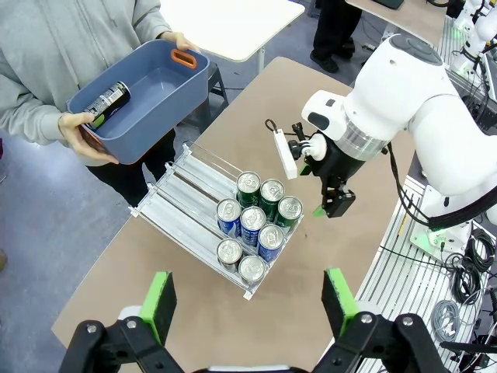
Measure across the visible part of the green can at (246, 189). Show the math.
True size ≈ 4.7 cm
Edges: (237, 189), (259, 189)
Size in the image = 259 − 237 = 22 px
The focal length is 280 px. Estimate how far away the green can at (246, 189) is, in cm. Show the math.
Distance from the camera = focal length × true size ÷ size in the image = 280 × 4.7 ÷ 22 = 59.8 cm
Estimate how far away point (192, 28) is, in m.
1.08
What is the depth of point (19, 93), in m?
0.45
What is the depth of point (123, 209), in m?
1.66
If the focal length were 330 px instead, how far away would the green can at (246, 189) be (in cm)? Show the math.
Distance from the camera = focal length × true size ÷ size in the image = 330 × 4.7 ÷ 22 = 70.5 cm
